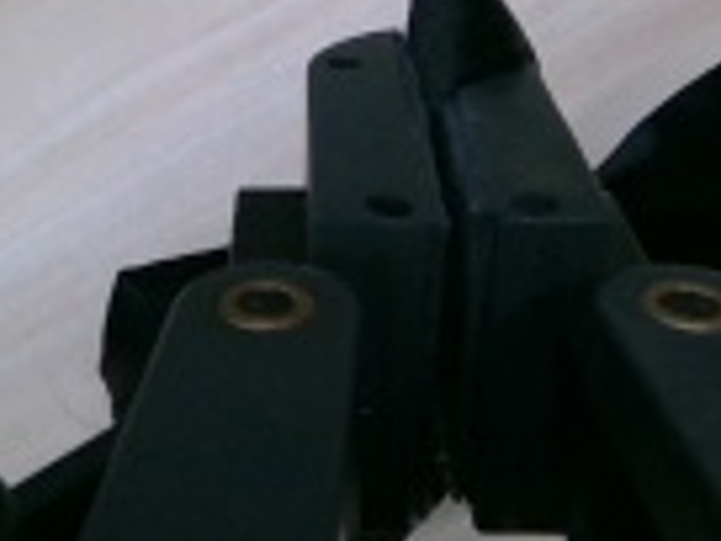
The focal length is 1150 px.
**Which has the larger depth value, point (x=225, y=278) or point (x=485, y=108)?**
point (x=485, y=108)

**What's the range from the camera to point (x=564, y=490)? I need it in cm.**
approximately 9.1 centimeters

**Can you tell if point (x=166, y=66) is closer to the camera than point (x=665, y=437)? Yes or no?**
no

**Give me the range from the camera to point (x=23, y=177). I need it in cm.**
approximately 24.6 centimeters

